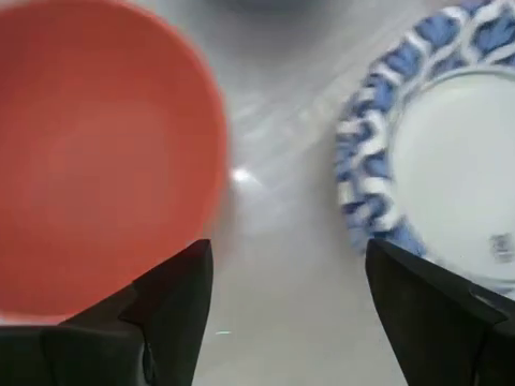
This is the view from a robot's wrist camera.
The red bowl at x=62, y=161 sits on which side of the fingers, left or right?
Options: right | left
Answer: left
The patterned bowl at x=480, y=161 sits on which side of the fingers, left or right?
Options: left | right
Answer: right
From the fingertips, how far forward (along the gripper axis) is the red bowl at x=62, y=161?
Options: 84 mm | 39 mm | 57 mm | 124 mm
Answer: 124 mm
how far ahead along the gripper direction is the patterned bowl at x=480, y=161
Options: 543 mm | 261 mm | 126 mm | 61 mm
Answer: 126 mm
